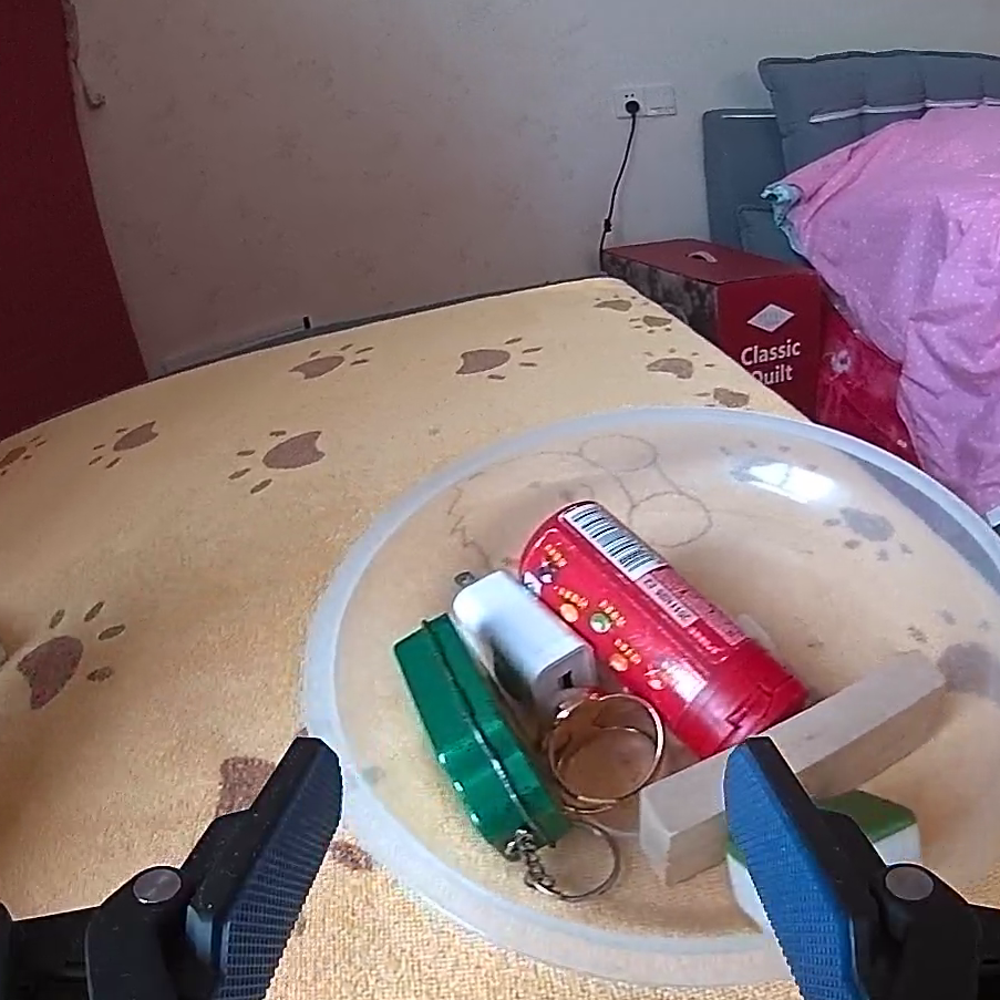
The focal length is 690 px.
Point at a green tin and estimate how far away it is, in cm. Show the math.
Pixel: (473, 741)
Edge pixels: (438, 762), (509, 721)
Apparent span = √((509 − 438)² + (762 − 721)²) = 82 px
True span ≈ 1.9 cm
Depth = focal length × true span / apparent span = 690 × 1.9 / 82 = 16.0 cm
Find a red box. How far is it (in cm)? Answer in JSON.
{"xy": [766, 331], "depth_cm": 128.4}
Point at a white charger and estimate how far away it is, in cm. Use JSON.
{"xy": [523, 641], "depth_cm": 18.8}
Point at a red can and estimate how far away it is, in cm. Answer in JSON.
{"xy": [650, 625], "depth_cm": 17.8}
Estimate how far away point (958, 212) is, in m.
0.884
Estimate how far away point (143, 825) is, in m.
0.181
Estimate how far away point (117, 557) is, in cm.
30.5
